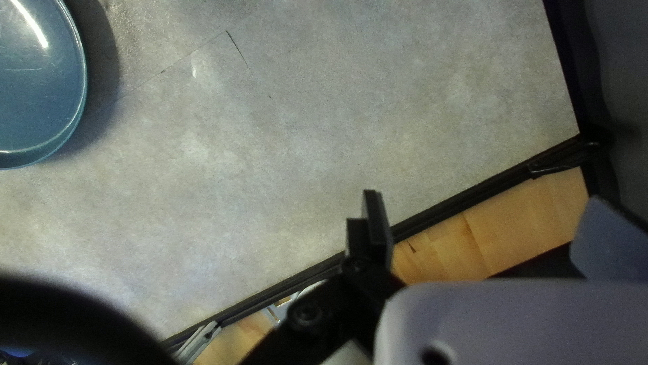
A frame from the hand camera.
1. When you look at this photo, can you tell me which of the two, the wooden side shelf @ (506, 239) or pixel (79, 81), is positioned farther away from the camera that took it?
The wooden side shelf @ (506, 239).
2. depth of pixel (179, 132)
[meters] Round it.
0.41m.
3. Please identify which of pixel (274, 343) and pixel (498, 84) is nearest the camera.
Pixel (274, 343).
